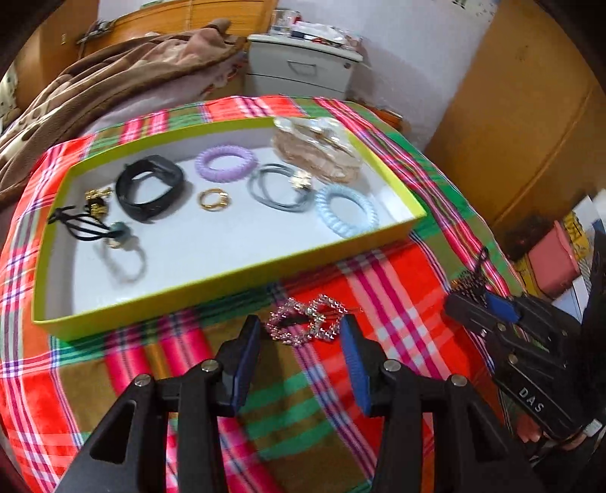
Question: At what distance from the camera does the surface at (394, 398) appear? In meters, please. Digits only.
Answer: 0.060

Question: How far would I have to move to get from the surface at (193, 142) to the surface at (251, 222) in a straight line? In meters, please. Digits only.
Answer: 0.103

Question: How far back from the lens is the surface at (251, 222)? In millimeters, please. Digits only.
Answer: 159

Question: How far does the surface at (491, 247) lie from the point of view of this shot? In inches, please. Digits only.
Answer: 8.8

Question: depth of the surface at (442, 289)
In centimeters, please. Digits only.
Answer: 16.8

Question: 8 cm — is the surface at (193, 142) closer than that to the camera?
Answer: No.

